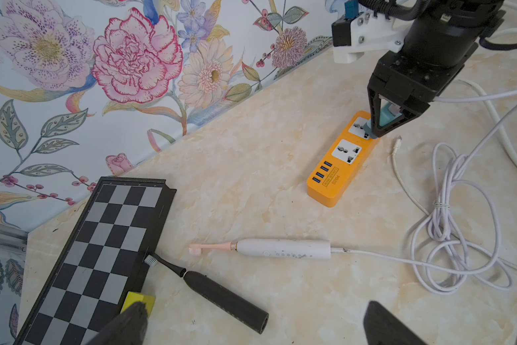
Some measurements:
Query: If you guide a person sharing the camera's view toward the chessboard seen at (101, 269) by clock directions, with 12 straight ahead, is it closer to 9 o'clock or 3 o'clock?
Result: 9 o'clock
Query: Should a centred tool travel towards or away from the left side of the frame to grab the chessboard seen at (101, 269)?
Result: towards
